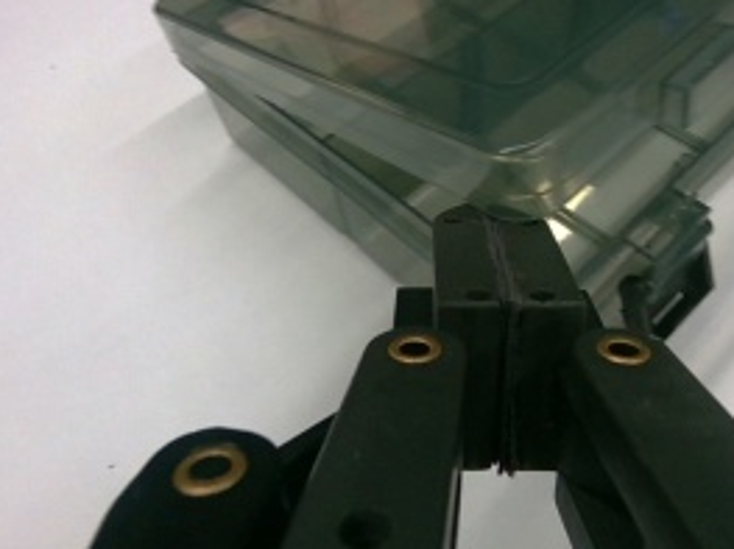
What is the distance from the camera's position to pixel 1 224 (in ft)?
0.654

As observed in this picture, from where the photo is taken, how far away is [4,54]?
0.823 feet

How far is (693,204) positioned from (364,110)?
0.238 feet

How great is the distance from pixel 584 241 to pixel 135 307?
0.123 metres

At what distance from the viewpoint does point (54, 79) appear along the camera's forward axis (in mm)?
238

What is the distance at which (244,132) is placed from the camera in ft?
0.611

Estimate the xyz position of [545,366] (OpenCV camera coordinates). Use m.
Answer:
(0.025, 0.013, 0.082)

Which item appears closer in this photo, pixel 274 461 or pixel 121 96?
pixel 274 461

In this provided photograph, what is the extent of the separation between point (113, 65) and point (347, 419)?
0.706 feet

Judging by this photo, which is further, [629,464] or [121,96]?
[121,96]

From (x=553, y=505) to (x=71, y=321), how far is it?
0.134 meters

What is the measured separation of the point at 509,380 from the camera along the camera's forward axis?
84 millimetres

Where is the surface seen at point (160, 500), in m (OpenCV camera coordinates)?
(-0.019, 0.021, 0.059)

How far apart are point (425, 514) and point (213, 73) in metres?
0.141

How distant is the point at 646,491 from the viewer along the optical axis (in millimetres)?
55

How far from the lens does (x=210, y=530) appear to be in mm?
55

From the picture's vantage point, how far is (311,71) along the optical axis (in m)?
0.131

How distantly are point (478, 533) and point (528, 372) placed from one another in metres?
0.059

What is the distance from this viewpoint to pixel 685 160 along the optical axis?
122mm

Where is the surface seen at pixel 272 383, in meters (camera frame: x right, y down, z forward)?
(-0.023, 0.027, 0.154)

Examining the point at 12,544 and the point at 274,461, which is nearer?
the point at 274,461

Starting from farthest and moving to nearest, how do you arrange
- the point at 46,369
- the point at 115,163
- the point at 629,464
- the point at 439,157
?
1. the point at 115,163
2. the point at 46,369
3. the point at 439,157
4. the point at 629,464

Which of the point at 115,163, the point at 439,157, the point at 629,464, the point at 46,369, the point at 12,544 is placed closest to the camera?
the point at 629,464
